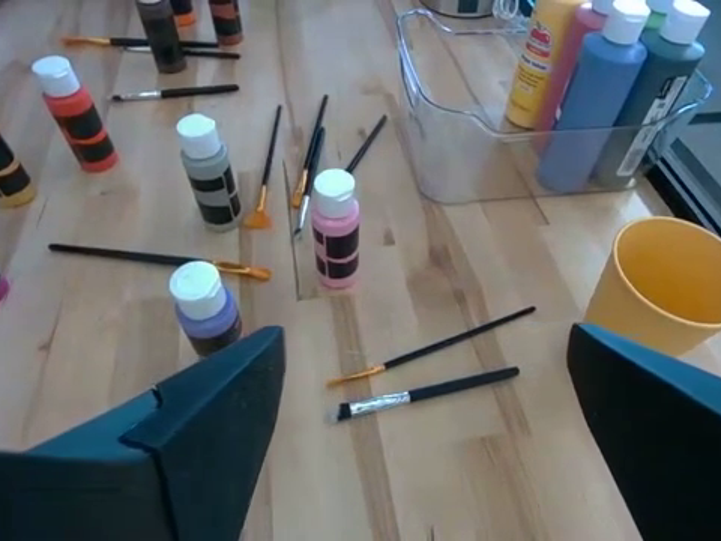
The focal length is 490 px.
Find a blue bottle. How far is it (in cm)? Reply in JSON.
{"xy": [613, 51], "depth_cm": 36.5}
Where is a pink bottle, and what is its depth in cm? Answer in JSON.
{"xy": [337, 217], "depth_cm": 32.7}
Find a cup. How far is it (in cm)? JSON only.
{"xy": [673, 293], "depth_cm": 33.1}
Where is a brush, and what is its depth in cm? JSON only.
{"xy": [406, 358], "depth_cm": 35.2}
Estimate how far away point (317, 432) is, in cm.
31.8
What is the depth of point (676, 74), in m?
0.378
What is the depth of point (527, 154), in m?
0.413
